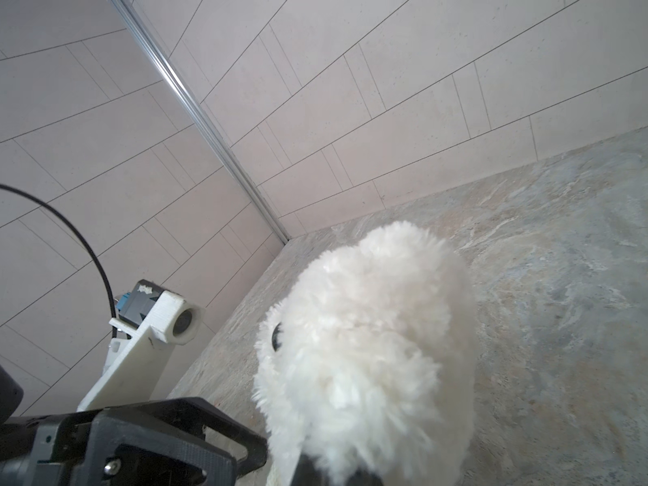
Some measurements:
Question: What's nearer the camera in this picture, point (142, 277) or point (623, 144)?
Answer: Point (623, 144) is closest.

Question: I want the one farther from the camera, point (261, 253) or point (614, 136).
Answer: It's point (261, 253).

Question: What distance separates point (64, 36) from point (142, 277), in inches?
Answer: 21.2 inches or so.

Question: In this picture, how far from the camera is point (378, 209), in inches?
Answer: Its depth is about 29.8 inches.

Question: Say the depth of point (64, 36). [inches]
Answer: It's 26.3 inches away.

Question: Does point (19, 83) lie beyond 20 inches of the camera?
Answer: yes

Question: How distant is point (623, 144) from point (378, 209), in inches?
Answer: Approximately 18.2 inches.

